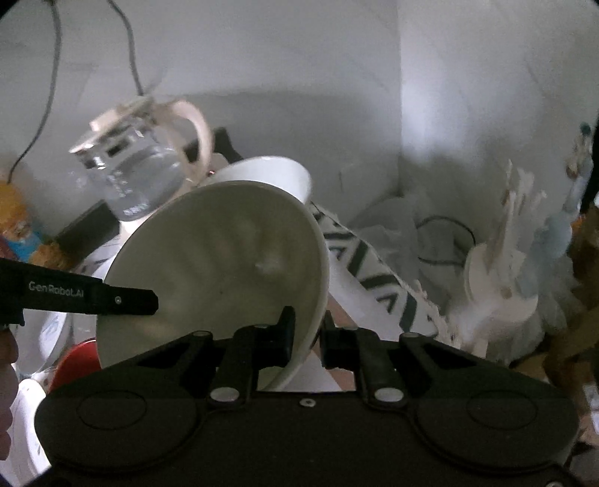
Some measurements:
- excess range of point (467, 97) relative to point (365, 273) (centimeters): 28.3
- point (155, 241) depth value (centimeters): 17.0
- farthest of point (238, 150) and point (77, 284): point (238, 150)
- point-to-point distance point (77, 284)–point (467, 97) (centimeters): 82.8
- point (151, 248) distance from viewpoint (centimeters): 16.8
